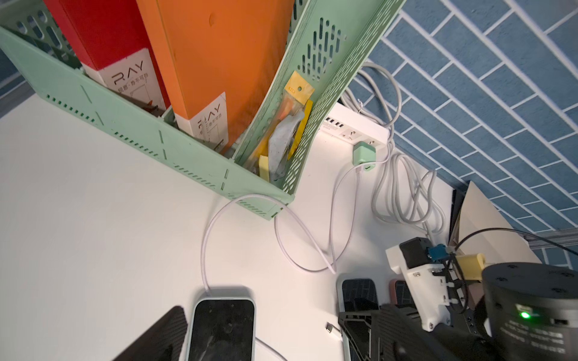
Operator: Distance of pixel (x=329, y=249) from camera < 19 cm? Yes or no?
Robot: No.
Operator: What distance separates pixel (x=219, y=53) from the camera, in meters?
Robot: About 0.201 m.
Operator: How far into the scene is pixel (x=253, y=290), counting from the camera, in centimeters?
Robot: About 27.2 cm.
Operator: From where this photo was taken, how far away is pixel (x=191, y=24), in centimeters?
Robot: About 15.9 cm.
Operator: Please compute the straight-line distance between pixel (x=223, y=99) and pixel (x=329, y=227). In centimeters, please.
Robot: About 24.8 cm.
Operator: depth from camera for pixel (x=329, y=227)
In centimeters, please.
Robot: About 35.3 cm.
